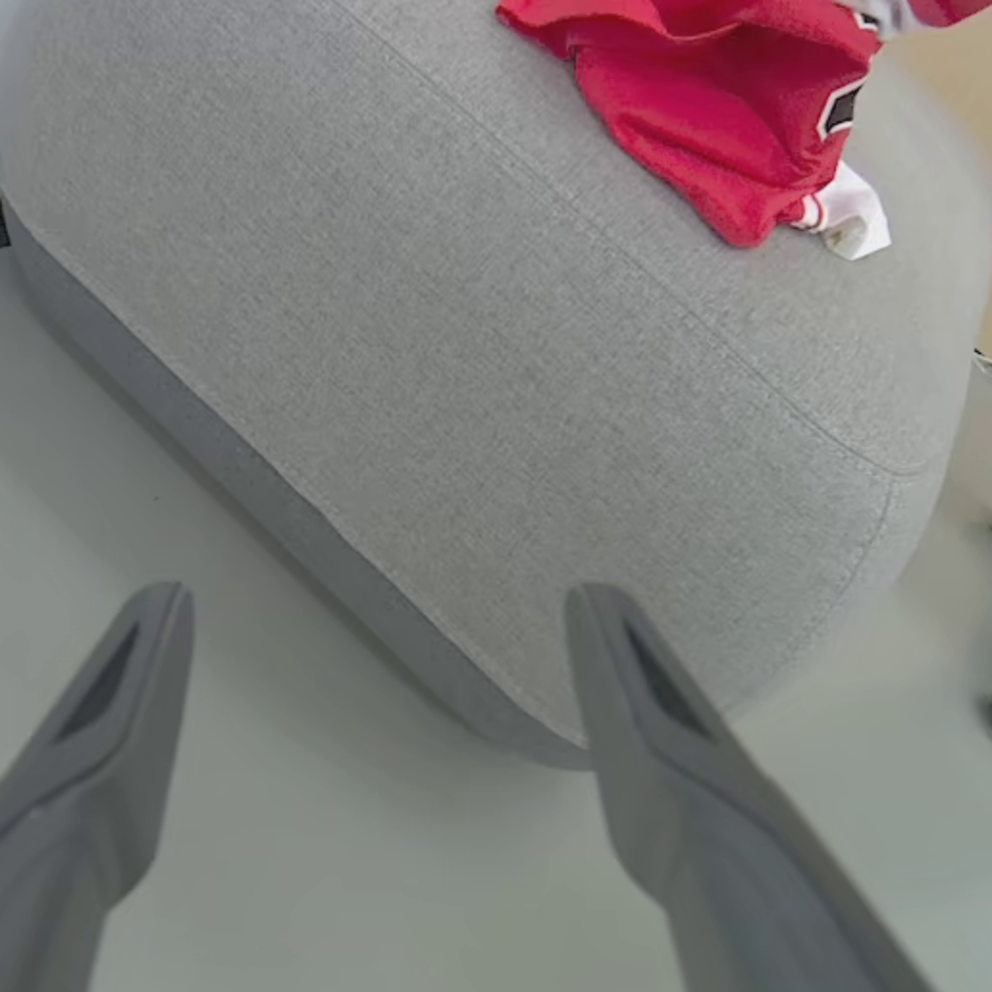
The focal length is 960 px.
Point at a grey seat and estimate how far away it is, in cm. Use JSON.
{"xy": [524, 395], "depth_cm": 43.6}
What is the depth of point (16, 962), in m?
0.064
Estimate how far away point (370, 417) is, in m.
0.482
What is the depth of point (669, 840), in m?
0.075
